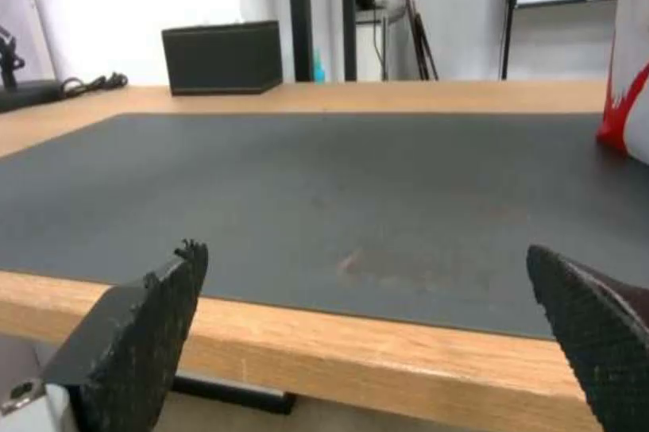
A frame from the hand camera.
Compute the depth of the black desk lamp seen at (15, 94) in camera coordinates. 0.780 m
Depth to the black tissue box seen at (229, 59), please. 0.733 m
